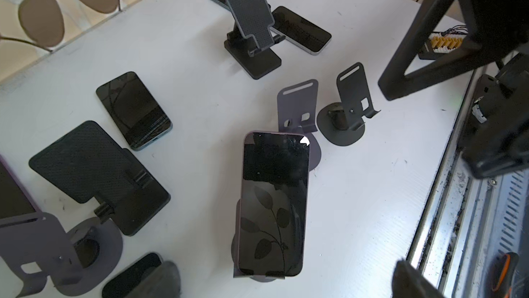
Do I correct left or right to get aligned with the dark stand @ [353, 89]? right
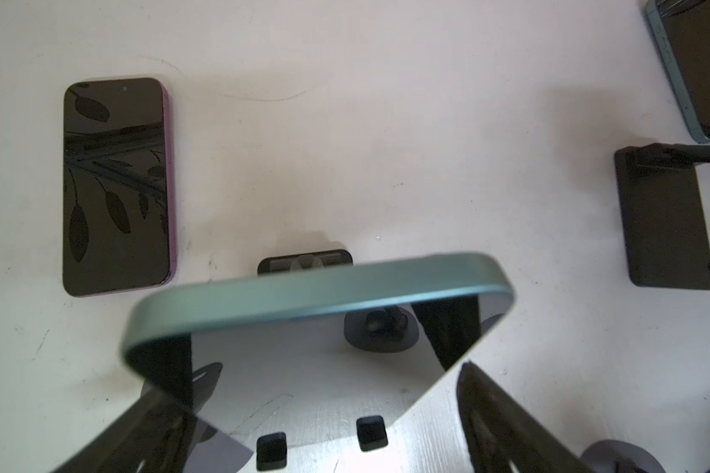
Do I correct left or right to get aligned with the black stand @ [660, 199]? right
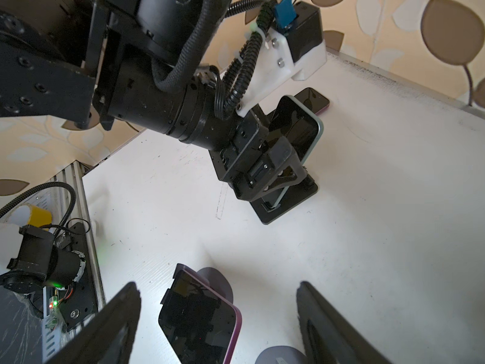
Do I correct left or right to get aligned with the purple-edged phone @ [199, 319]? left
